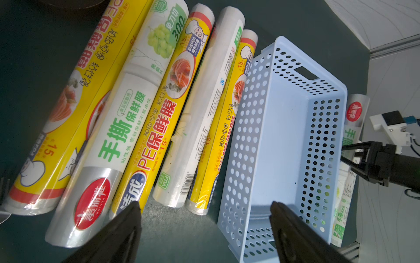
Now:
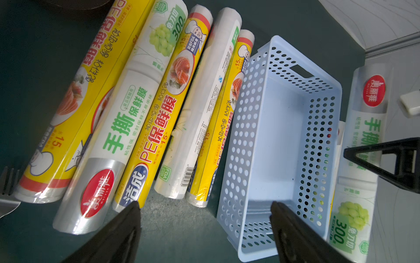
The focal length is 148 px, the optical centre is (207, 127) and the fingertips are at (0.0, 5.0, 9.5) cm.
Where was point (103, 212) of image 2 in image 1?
[99, 222]
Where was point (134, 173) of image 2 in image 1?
[131, 181]
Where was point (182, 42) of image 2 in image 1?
[182, 43]
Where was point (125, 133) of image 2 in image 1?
[121, 139]
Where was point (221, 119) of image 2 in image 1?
[222, 123]
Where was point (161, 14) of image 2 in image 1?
[160, 13]
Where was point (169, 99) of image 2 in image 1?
[168, 103]
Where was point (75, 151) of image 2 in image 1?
[69, 160]
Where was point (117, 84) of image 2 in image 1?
[114, 88]
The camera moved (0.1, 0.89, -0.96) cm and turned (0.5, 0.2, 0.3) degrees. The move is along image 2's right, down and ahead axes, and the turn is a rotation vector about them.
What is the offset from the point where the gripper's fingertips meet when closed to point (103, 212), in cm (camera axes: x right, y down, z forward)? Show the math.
In image 1: (99, 222)
Lens distortion: small
Without the rotation = (99, 222) rotated by (-0.5, -0.2, -0.3) degrees = (98, 225)
Parallax in y = 225 − 212 = 13 px
Pixels from centre = 225 − 127 = 98 px
Depth = (focal length × move down − pixels from centre × move ahead) ÷ parallax = (148 × 0.89 − 98 × (-0.96)) ÷ 13 = (131.72 − (-94.08)) ÷ 13 = 225.8 ÷ 13 = 17.4 cm
Right of the camera ≈ -12.3 cm
Down from the camera ≈ 9.3 cm
From the fingertips = (right, down, depth) − fingertips = (-12.3, 9.3, 17.4) − (0.0, 5.0, 9.5) = (-12.3, 4.3, 7.9) cm
Between the fingers? no
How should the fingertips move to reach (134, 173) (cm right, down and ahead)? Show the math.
In image 1: (131, 181)
Lens distortion: small
Without the rotation = (131, 181) rotated by (-0.5, -0.2, -0.3) degrees = (130, 183)
Parallax in y = 183 − 173 = 10 px
Pixels from centre = 183 − 127 = 56 px
Depth = (focal length × move down − pixels from centre × move ahead) ÷ parallax = (148 × 0.89 − 56 × (-0.96)) ÷ 10 = (131.72 − (-53.76)) ÷ 10 = 185.48 ÷ 10 = 18.5 cm
Right of the camera ≈ -9.2 cm
Down from the camera ≈ 5.4 cm
From the fingertips = (right, down, depth) − fingertips = (-9.2, 5.4, 18.5) − (0.0, 5.0, 9.5) = (-9.2, 0.4, 9.0) cm
Between the fingers? no
